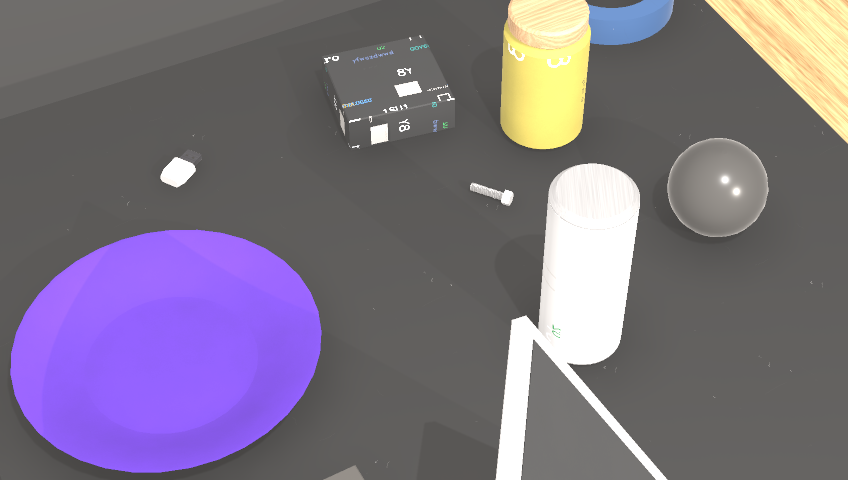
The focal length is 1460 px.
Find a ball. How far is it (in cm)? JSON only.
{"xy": [717, 187], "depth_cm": 95.5}
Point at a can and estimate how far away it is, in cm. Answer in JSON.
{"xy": [587, 261], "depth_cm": 85.2}
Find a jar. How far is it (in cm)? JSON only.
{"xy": [544, 71], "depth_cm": 100.0}
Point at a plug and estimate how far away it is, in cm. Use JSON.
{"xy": [181, 168], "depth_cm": 104.1}
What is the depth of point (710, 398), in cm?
91.0
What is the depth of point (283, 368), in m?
0.913
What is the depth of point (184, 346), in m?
0.937
